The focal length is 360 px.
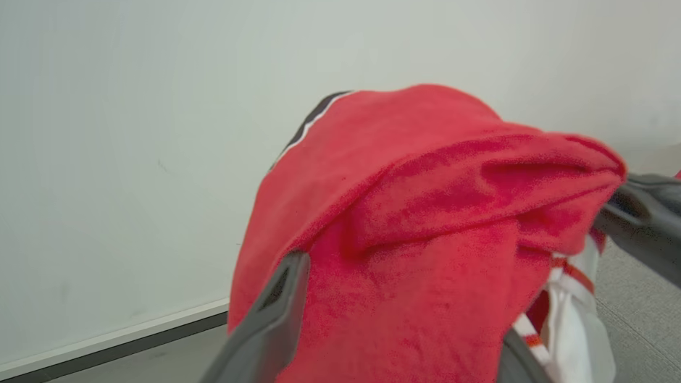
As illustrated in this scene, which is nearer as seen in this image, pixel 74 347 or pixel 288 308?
pixel 288 308

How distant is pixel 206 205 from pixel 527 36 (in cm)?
67.3

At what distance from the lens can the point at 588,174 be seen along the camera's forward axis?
9.2 centimetres

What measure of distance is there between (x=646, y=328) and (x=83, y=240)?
769mm

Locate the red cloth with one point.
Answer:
(408, 245)

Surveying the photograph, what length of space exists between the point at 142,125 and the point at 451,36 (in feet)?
1.680

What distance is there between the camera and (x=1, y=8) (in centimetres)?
40.5

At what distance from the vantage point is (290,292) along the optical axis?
8.4 centimetres

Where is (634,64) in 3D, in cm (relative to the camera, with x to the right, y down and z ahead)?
(72.6, -31.8, 84.2)

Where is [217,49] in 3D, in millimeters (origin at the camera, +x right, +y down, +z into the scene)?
(-164, -190, 507)

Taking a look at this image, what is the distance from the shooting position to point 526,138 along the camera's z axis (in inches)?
3.60

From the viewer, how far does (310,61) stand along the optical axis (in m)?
0.561

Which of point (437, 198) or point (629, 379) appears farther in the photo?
point (629, 379)

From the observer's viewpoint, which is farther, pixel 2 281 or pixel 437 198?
pixel 2 281

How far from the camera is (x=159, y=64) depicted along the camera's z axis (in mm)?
489

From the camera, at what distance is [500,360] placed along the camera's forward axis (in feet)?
0.217

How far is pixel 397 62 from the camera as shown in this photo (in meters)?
0.616

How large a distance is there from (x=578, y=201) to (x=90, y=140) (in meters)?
0.576
